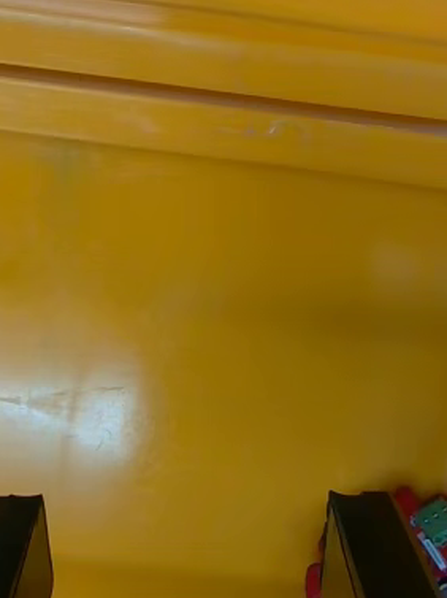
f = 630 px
> I'd like to know which is nearer the camera: point (206, 478) or the yellow bin seen at (206, 284).
the yellow bin seen at (206, 284)
> I'd like to know which is nearer the camera: point (22, 392) or point (7, 210).
point (7, 210)
> I'd like to know which is nearer the camera: point (205, 468) or point (159, 191).
point (159, 191)
> Judging from the image, how far is point (7, 210) from the yellow bin seen at (206, 284)?
around 8.7 cm
